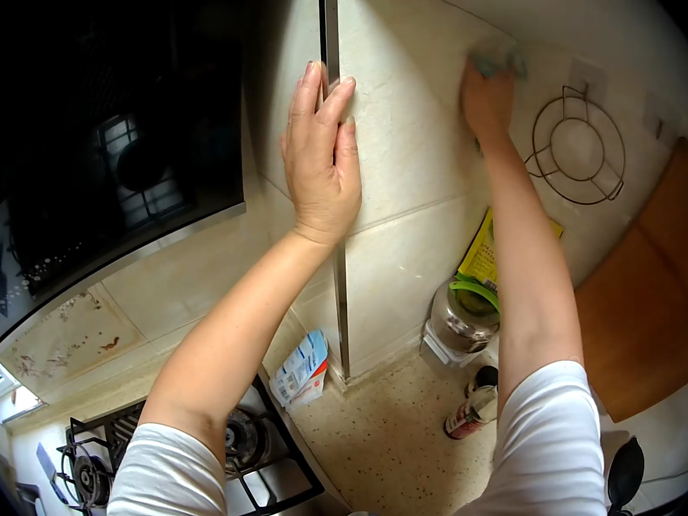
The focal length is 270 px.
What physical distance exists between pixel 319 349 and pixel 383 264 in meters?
0.225

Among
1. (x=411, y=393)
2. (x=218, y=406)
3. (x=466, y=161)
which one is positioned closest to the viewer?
(x=218, y=406)

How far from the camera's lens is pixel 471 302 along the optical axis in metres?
0.429

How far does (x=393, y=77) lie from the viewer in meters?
0.196

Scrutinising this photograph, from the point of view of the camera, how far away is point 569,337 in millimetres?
149

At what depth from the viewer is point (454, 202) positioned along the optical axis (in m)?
0.359

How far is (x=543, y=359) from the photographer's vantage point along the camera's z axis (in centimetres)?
15.2

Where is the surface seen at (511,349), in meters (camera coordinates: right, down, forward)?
(0.143, 0.077, 0.184)

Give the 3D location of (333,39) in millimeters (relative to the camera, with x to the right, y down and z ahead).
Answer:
(-10, -168, 151)

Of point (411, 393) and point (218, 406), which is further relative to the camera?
point (411, 393)

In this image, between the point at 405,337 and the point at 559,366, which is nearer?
the point at 559,366

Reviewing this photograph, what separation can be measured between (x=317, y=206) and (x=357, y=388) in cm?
45.7

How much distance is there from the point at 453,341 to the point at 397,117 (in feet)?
1.323

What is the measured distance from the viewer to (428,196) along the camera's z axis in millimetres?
319

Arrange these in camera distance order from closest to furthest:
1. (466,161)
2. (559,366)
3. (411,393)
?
(559,366) → (466,161) → (411,393)

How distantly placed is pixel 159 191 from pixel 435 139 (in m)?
0.793

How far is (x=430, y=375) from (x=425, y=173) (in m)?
0.459

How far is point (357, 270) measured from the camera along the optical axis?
1.055ft

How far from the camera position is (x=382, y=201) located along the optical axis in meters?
0.278

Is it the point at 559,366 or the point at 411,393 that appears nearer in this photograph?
the point at 559,366

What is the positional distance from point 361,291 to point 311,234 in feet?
0.499

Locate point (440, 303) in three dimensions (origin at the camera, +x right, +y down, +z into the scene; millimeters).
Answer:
(171, 79, 443)

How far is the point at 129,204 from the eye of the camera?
602 mm
